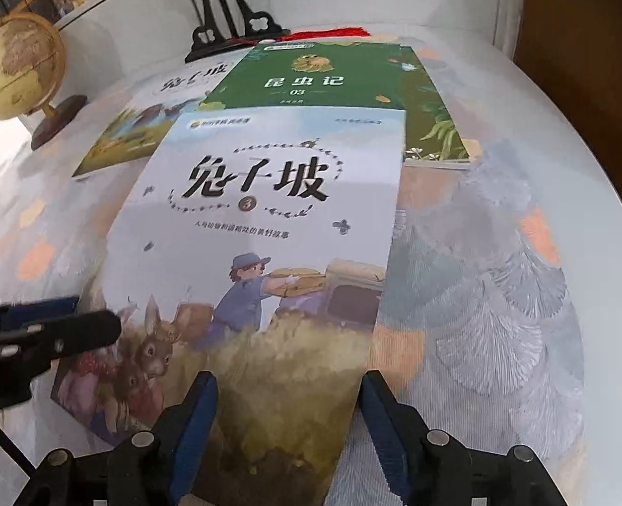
viewer distance to the surface at (100,372): 12.0 centimetres
the surface at (100,372)–the surface at (277,299) distance: 10.1 centimetres
the surface at (311,337) depth: 12.0 centimetres
point-to-point distance the surface at (272,297)–the surface at (449,191): 11.5 centimetres
the surface at (272,297) depth estimate: 13.0 centimetres
depth to the surface at (449,191): 16.1 centimetres
the surface at (125,370) depth from viewpoint: 12.0 centimetres
3D distance between the surface at (311,337) and the surface at (245,63): 29.1 centimetres
